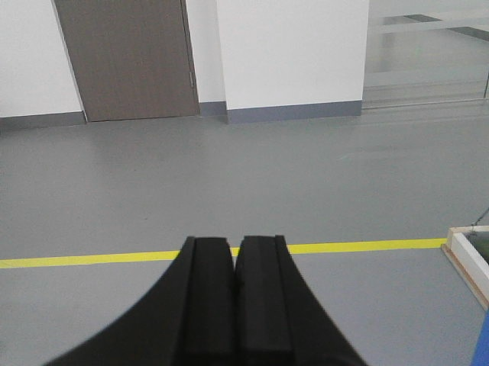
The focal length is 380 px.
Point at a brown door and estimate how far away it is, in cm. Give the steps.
Pixel: (131, 57)
Edges: (71, 61), (192, 54)
Apparent size = √((192 - 71)² + (61 - 54)²) = 121 px
True size ≈ 89.4 cm
Distance from the camera = focal length · true size / apparent size = 380 · 89.4 / 121 = 280.8 cm
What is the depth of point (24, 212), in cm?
187.8
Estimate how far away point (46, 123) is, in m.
3.020
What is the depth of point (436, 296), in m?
1.188
